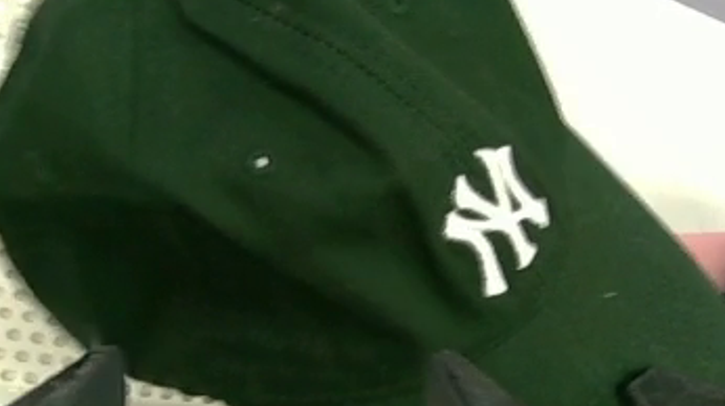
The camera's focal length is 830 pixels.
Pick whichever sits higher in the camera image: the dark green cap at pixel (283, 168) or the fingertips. In the camera image, the dark green cap at pixel (283, 168) appears higher than the fingertips.
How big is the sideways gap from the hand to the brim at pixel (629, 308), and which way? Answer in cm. My estimate is 10.2 cm to the right.
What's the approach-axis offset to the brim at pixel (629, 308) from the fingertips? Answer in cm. The brim at pixel (629, 308) is 6.8 cm ahead.
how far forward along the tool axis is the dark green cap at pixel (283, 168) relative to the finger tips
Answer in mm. Close to 64 mm.
